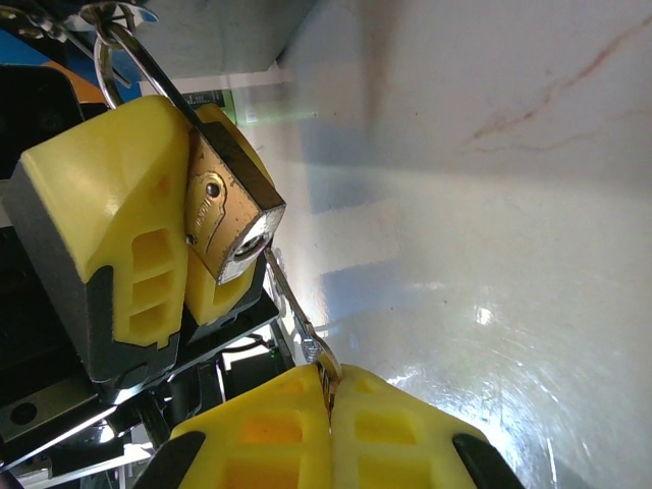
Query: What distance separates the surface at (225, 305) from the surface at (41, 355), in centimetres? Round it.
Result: 6 centimetres
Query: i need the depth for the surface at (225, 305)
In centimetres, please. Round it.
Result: 12 centimetres
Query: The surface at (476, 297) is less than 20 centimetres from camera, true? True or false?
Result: true
